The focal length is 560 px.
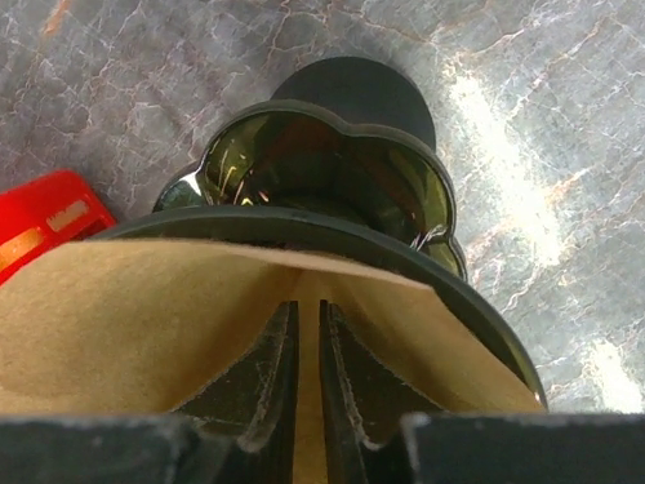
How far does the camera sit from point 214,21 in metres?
0.272

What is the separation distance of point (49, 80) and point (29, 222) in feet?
0.291

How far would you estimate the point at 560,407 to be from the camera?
1.166ft

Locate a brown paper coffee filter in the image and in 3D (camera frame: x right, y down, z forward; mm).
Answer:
(119,325), at (-37, 15, 100)

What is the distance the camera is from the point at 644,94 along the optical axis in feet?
0.871

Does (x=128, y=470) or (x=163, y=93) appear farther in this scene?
(x=163, y=93)

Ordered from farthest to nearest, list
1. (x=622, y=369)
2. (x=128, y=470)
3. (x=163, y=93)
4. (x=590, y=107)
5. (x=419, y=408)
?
(x=622, y=369)
(x=163, y=93)
(x=590, y=107)
(x=419, y=408)
(x=128, y=470)

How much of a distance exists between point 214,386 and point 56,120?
26.9cm

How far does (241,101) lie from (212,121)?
0.020 meters

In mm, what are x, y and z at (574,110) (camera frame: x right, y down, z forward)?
(123, -64, 272)

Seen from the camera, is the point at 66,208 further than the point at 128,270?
Yes

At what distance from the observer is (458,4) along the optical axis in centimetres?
25.7

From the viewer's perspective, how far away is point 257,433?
66mm

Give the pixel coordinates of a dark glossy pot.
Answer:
(325, 171)

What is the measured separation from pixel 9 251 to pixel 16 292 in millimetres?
158

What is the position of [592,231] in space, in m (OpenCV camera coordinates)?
(0.145, -0.005, 0.299)

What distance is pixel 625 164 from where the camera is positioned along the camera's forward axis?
28.2cm

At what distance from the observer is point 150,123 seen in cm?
30.0

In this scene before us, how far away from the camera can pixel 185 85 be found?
28.8 cm

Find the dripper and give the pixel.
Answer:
[493,319]
